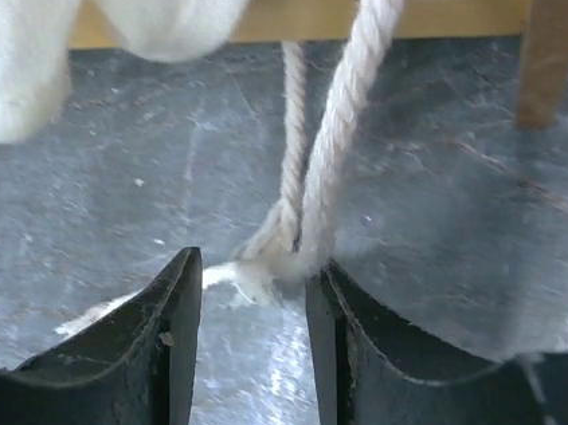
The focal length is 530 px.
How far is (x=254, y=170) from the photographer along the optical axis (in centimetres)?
19.1

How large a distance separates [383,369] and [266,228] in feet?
0.393

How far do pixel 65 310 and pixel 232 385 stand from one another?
3.29 inches

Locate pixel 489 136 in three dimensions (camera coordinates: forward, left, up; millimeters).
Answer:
(163, -63, 23)

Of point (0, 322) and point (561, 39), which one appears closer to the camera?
point (561, 39)

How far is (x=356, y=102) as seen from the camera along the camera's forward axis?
9.3 centimetres

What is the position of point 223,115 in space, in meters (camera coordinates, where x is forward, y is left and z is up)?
(0.198, 0.023, 0.037)

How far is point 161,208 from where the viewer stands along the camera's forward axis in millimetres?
205

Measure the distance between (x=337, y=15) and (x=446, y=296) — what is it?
9.3 cm

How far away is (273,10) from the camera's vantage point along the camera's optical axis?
0.380ft

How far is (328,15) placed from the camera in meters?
0.115

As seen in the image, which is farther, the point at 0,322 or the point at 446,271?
the point at 0,322

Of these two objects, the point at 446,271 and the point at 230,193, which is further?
the point at 230,193

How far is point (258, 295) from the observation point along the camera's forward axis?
187 mm

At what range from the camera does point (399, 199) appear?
171 millimetres

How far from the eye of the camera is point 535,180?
0.157m

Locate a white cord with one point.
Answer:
[363,50]
